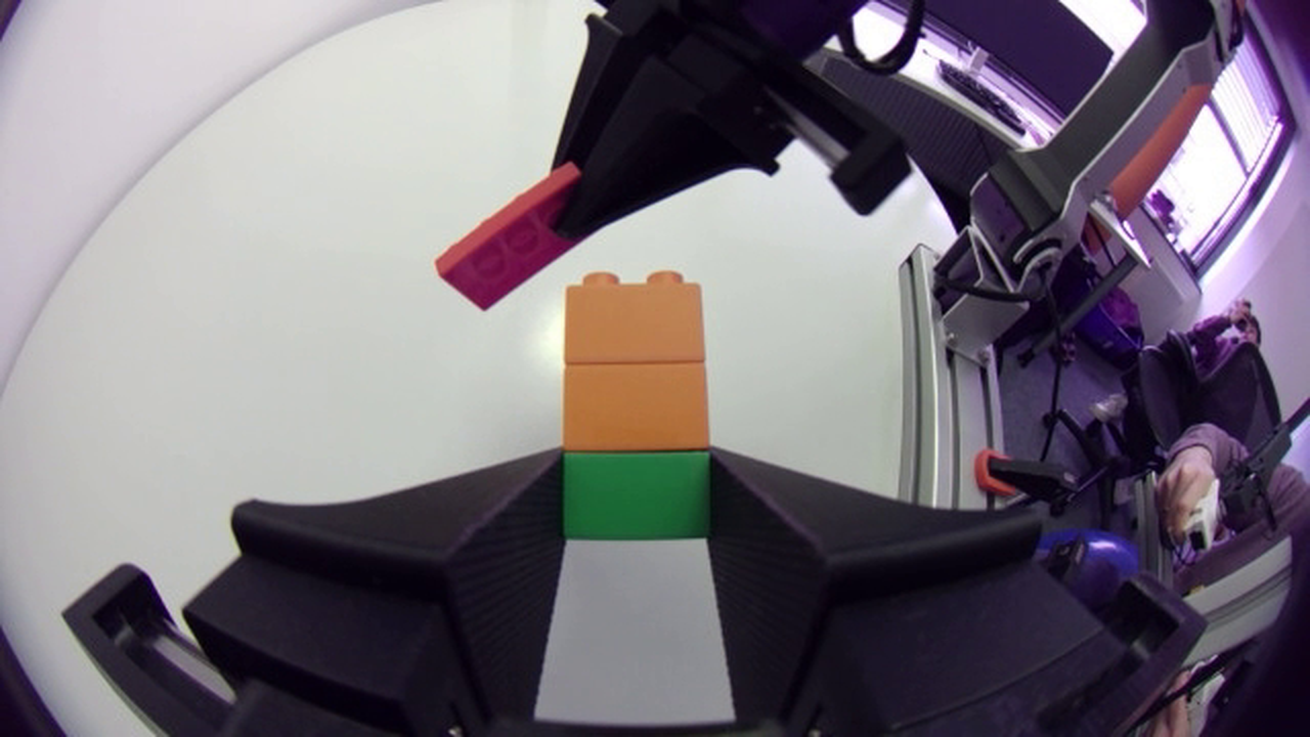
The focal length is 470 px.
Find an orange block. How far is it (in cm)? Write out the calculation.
Location: (635, 402)
Edges: (563, 406), (707, 406)
Span in pixels = 707 - 563 = 144 px
Real span ≈ 3.2 cm
Distance from the camera = focal length · real span / span in pixels = 470 · 3.2 / 144 = 10.4 cm
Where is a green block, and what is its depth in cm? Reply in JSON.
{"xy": [635, 492], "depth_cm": 9.7}
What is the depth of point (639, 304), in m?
0.11
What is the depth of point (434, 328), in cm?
27.8
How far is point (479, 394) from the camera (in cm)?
26.0
